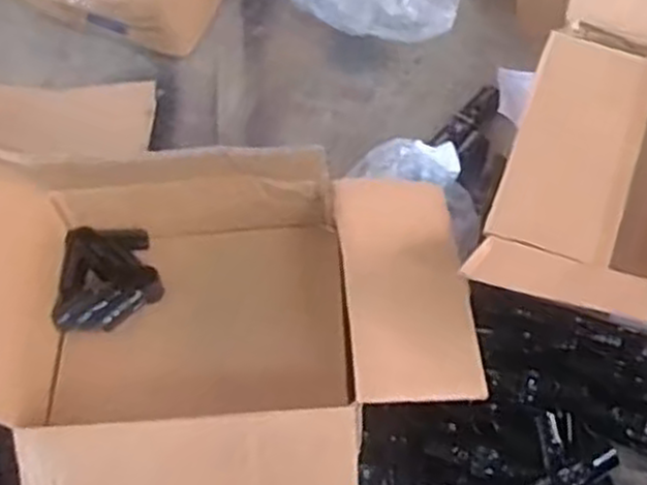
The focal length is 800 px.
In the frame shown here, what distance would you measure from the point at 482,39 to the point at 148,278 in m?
0.565

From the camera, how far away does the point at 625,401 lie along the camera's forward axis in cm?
82.8

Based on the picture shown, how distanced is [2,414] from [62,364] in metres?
0.143

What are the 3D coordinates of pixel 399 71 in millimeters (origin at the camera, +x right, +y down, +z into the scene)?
(108, -238, 1124)

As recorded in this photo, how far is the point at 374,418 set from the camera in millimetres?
881

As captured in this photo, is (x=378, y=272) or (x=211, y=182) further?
(x=211, y=182)

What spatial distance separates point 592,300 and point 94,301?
0.527 m

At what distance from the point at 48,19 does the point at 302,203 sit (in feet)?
1.590

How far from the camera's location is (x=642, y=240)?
0.912 meters

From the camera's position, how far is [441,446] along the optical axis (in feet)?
2.804

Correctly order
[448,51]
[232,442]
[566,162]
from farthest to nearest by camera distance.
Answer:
[448,51] → [566,162] → [232,442]

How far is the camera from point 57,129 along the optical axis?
3.708 feet

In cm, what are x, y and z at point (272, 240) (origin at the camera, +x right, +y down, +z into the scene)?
(-5.7, -0.2, 94.2)

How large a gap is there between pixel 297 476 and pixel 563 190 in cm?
41.6

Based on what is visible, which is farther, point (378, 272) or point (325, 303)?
point (325, 303)

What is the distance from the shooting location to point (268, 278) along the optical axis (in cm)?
92.8

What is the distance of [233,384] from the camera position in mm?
900

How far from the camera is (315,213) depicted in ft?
3.045

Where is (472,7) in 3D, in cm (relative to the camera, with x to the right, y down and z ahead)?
(21.4, -33.5, 113.6)

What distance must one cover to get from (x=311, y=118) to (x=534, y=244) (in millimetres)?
408

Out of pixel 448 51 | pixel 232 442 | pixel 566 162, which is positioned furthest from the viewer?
pixel 448 51

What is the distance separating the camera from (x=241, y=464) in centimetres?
76.6
